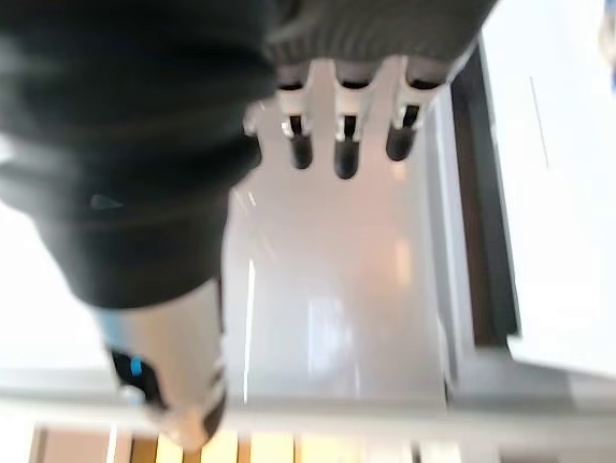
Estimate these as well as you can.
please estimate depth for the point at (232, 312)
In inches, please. 19.1 inches
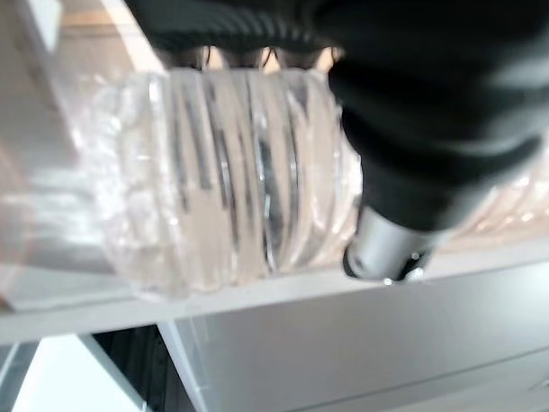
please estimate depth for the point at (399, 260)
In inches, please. 3.2 inches
